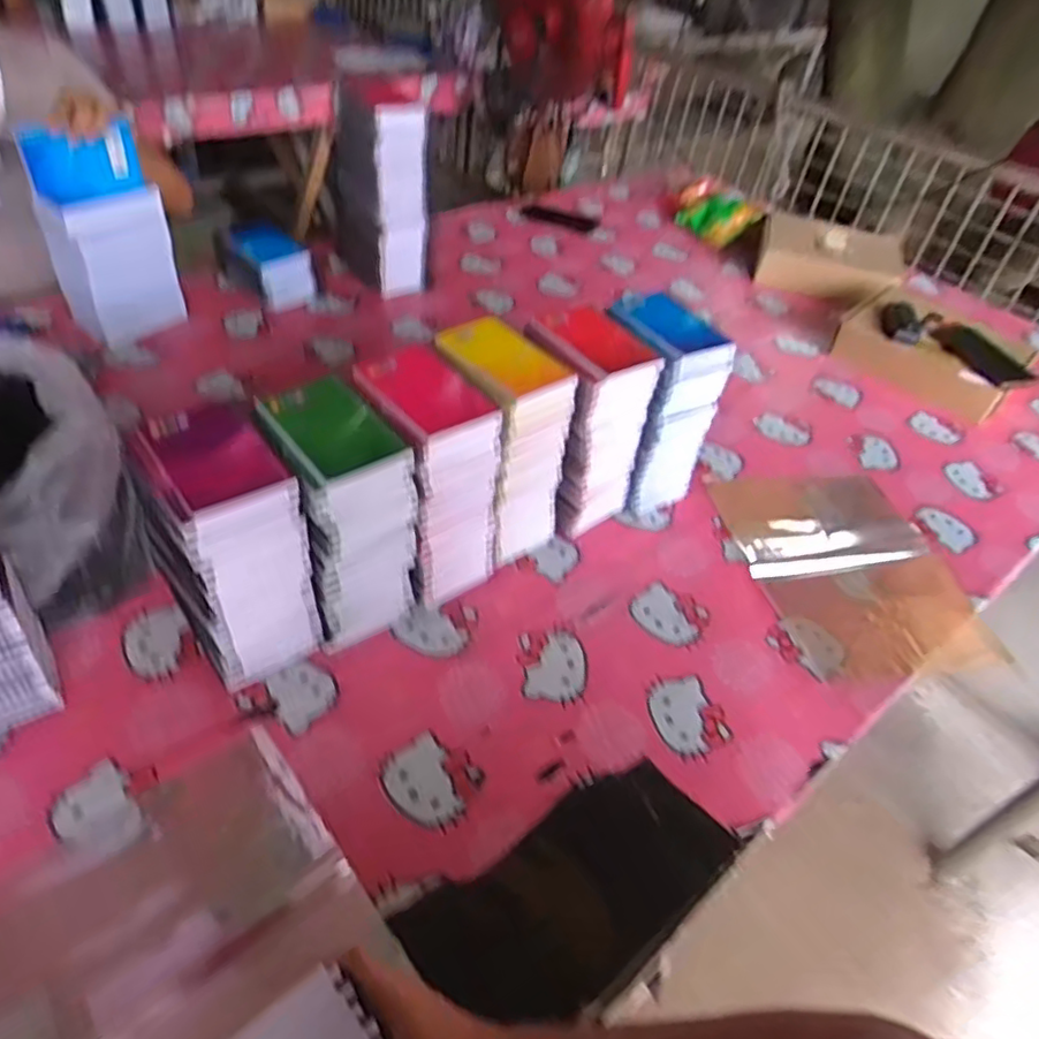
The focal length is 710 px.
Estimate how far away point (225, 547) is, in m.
0.58
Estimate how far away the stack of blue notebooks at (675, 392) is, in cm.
86.4
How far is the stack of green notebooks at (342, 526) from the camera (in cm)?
67.4
